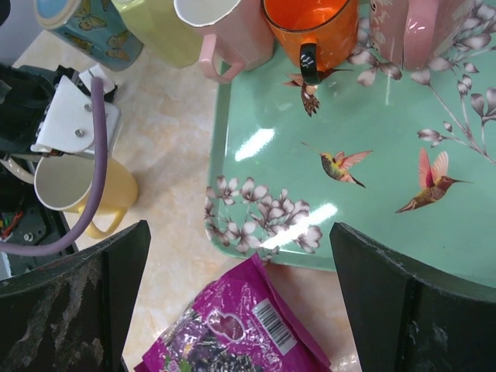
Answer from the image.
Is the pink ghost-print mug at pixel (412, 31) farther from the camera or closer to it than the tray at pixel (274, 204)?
Closer.

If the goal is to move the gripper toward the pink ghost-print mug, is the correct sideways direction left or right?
Right.

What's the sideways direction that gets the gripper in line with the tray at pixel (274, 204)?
Right.

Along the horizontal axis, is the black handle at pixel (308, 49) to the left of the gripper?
No.

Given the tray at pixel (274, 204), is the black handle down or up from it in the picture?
Up.

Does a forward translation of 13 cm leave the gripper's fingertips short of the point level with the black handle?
Yes.

